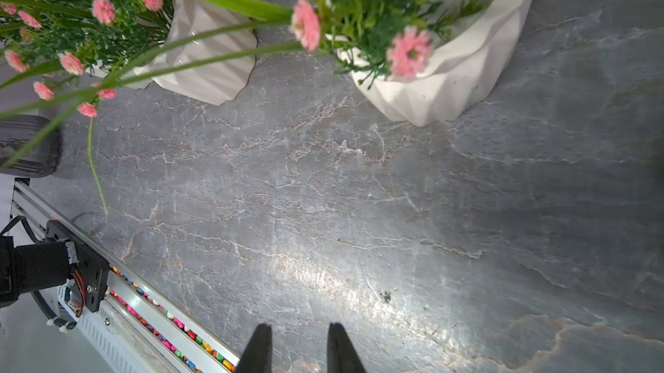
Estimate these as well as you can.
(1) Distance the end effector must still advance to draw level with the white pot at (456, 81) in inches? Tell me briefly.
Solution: 2.7 inches from the fingertips.
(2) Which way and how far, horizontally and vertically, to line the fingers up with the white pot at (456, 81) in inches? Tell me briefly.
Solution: 2.8 inches right and 2.8 inches up, then it's aligned.
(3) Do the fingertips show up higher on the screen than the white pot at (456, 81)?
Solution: No.
